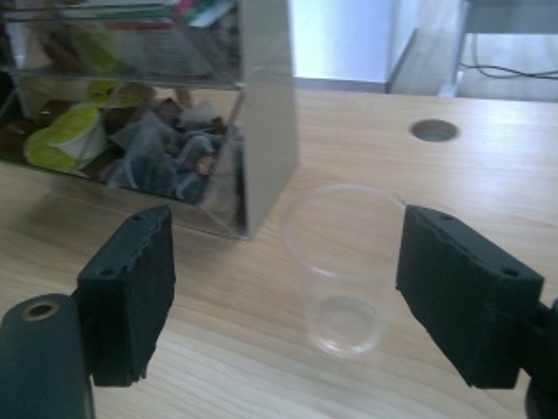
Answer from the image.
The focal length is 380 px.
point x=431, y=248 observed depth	8.8 centimeters.
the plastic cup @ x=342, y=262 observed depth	28.3 centimeters.
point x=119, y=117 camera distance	33.9 centimeters.
